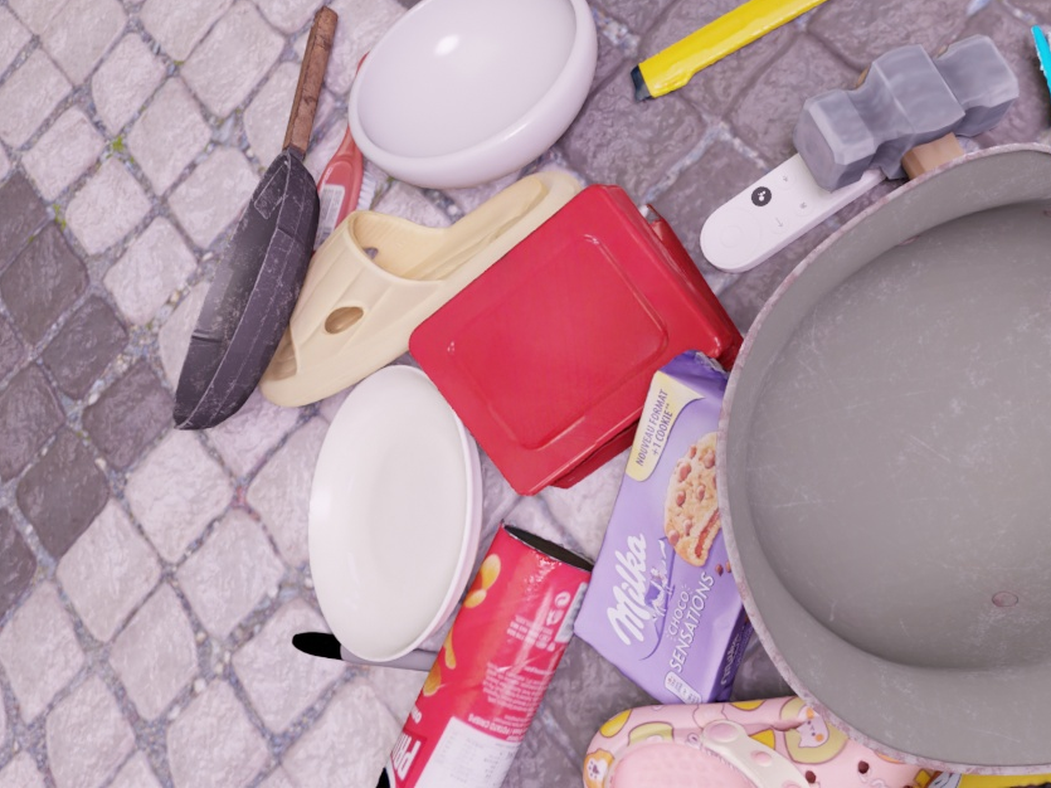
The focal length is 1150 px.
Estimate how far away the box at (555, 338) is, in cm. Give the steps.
Opposite edges: (464, 425), (686, 249)
True span: about 16.7 cm
Span in the image = sqrt((686 - 464)^2 + (425 - 249)^2) = 283 px
Depth = focal length * true span / span in the image = 1150 * 16.7 / 283 = 67.9 cm
